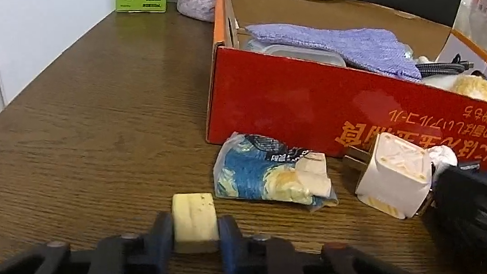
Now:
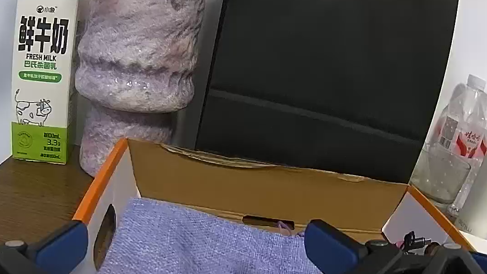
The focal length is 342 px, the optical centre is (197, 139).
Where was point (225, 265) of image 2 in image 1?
[326, 40]
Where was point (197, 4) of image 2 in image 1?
out of view
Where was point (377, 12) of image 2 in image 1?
out of view
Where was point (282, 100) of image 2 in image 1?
out of view
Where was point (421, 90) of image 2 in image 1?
out of view
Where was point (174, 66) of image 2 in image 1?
out of view
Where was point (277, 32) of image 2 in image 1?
out of view
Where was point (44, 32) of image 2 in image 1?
out of view
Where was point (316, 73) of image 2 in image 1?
out of view
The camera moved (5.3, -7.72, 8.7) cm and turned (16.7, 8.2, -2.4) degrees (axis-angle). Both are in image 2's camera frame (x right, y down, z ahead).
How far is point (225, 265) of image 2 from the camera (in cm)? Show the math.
Match in image 1: (326, 40)
Lens distortion: too large to triangulate
Estimated depth ≈ 20.3 cm
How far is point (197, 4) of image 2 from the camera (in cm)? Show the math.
Match in image 1: out of view, so can't triangulate
Estimated depth ≈ 32.8 cm
